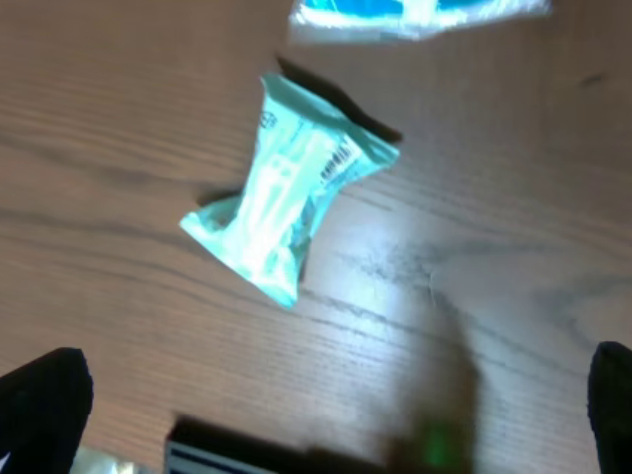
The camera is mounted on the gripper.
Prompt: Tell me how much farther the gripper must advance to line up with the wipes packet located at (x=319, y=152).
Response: 18 cm

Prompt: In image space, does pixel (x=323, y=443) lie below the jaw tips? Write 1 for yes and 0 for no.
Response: 1

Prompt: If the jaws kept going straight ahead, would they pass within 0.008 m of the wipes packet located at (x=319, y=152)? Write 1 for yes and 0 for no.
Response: 0

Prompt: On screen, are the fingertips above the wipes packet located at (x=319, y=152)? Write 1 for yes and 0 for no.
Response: 0

